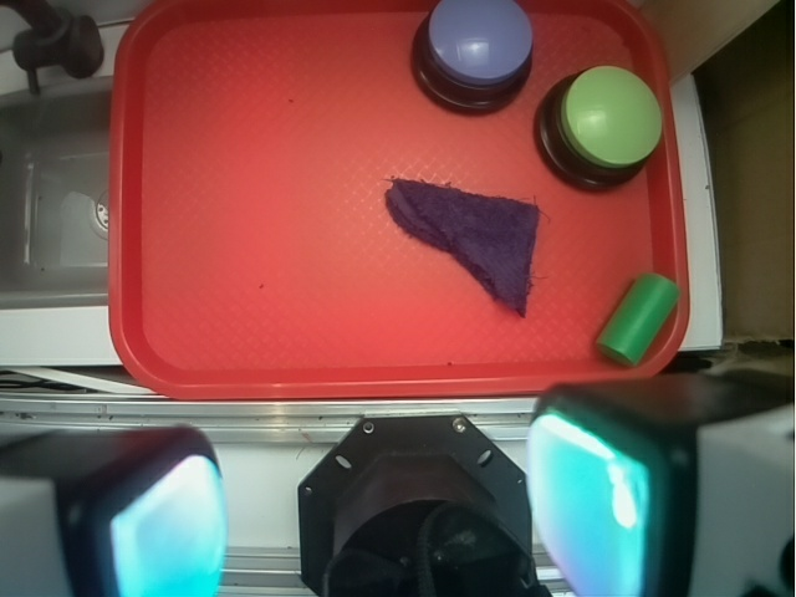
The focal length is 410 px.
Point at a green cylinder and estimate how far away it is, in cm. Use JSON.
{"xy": [638, 317], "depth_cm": 27.4}
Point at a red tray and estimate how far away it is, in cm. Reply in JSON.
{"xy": [250, 188], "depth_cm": 29.3}
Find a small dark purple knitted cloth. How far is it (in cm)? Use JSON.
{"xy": [475, 236], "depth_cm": 28.0}
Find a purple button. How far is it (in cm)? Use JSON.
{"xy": [475, 47], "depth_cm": 26.5}
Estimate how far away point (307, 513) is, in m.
0.27
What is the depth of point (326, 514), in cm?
26.3
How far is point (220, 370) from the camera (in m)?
0.29
